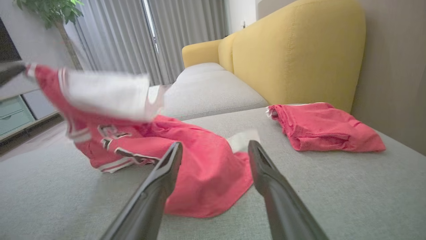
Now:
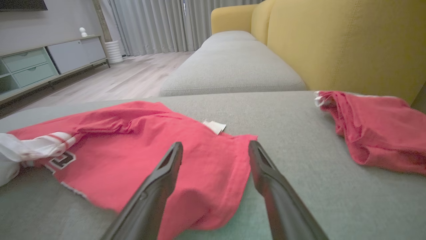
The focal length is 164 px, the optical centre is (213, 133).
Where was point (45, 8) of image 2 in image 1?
[19, 58]
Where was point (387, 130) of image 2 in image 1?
[311, 125]
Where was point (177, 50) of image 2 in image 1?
[154, 84]
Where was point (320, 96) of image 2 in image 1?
[268, 109]
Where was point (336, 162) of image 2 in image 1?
[282, 152]
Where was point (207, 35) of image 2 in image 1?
[181, 68]
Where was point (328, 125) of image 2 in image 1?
[278, 129]
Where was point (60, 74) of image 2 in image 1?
[35, 120]
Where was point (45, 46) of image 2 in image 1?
[20, 94]
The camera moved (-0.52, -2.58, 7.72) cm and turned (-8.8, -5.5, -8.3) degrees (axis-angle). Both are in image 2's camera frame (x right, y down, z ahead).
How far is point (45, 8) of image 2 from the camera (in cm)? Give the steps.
Match in image 1: (19, 58)
Lens distortion: too large to triangulate
Depth ≈ 185.9 cm
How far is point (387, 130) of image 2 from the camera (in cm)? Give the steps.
Match in image 1: (311, 125)
Lens distortion: too large to triangulate
Depth ≈ 18.4 cm
